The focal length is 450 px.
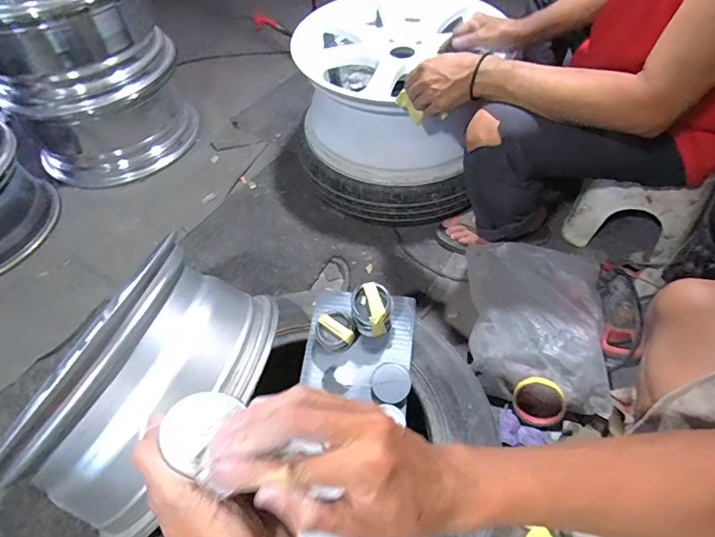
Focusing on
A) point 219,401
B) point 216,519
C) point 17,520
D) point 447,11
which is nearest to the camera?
point 216,519

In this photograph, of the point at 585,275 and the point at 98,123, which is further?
the point at 98,123

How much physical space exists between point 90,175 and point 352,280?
846 mm

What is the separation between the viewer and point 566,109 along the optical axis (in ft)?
2.145

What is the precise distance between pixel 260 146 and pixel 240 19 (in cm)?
90.4

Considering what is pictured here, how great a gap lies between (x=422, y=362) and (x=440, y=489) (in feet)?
1.422

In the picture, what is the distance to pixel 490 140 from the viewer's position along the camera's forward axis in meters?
0.676

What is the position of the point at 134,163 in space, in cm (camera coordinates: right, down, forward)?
(-66.9, -31.6, 136.0)

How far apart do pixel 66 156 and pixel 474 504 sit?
53.78 inches

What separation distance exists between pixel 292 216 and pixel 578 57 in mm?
703

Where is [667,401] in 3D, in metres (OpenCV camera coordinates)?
(0.330, 0.142, 0.483)

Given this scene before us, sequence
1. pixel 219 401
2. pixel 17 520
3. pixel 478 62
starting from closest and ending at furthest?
1. pixel 219 401
2. pixel 478 62
3. pixel 17 520

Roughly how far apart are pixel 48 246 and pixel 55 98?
0.369 m

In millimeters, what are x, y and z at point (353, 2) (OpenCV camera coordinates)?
(-9, -612, 1041)

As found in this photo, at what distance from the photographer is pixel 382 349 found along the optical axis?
0.730 m

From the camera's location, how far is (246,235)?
111.2 centimetres

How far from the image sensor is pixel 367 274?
40.47 inches

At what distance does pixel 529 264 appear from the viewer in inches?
33.89

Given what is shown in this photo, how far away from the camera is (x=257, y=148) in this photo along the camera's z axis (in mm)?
1299

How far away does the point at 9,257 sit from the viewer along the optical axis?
3.773 feet

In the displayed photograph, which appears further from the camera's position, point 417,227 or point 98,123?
point 98,123

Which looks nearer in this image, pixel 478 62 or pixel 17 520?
pixel 478 62

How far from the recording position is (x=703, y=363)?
47.6cm
